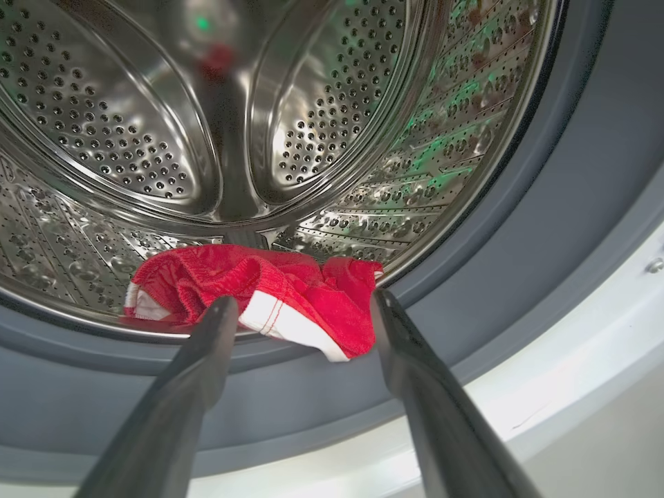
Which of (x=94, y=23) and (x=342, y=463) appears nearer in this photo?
(x=342, y=463)

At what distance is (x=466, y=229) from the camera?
0.210 meters

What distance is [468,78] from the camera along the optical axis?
0.337m

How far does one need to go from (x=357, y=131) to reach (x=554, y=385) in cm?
34.3

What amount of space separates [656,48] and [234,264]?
211mm

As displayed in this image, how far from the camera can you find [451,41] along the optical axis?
13.91 inches

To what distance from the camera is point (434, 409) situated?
0.067 meters

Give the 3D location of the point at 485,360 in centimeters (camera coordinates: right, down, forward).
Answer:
(7.7, 5.6, 17.5)

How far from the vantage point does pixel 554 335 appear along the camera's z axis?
0.620 ft

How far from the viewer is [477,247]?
201 millimetres

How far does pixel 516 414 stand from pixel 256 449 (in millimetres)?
167

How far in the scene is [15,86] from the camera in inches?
11.96

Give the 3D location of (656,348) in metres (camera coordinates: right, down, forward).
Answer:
(0.190, 0.058, 0.199)

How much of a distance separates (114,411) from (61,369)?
35 mm

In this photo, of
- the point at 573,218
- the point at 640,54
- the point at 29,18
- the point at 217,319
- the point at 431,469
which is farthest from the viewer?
the point at 29,18

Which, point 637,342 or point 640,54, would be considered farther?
point 637,342

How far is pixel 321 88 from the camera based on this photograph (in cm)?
39.5

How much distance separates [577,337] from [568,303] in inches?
2.28

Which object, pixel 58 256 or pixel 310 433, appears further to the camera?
pixel 58 256

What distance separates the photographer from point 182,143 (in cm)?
39.0

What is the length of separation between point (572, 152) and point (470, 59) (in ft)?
0.768

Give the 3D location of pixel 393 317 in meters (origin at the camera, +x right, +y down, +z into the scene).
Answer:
(0.016, 0.018, 0.090)

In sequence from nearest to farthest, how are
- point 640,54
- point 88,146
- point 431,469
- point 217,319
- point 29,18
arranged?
1. point 431,469
2. point 217,319
3. point 640,54
4. point 29,18
5. point 88,146
